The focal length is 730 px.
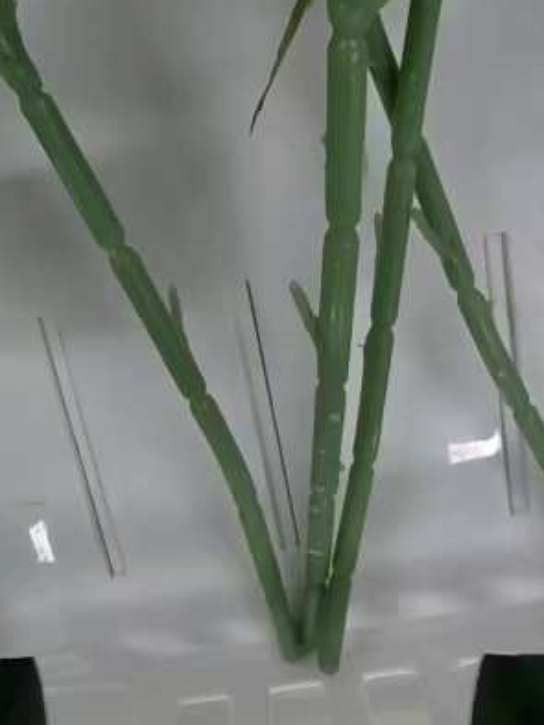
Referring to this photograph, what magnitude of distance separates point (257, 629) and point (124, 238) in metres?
0.113

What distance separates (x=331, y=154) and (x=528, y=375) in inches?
2.93

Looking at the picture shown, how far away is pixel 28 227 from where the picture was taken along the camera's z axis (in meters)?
0.168

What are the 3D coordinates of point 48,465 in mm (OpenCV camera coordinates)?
(-58, 27, 189)

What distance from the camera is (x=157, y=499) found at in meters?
0.193

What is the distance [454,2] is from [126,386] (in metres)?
0.116

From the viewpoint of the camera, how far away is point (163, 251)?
0.169 meters

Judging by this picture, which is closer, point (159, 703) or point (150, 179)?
point (150, 179)

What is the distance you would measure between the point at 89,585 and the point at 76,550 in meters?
0.011

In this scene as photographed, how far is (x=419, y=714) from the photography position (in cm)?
18.6

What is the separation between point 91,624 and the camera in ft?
0.677

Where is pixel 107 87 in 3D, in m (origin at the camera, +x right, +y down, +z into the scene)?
(-0.036, -0.061, 0.156)

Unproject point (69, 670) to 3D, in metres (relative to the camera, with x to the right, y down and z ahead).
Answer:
(-0.059, 0.089, 0.212)

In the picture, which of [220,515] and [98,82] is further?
[220,515]

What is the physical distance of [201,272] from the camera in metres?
0.169

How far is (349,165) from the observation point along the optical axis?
0.158 metres

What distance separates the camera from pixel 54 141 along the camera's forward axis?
0.161 metres

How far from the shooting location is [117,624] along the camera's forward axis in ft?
0.677

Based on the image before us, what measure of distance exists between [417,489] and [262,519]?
0.041 m

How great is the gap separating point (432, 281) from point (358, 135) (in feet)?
0.130
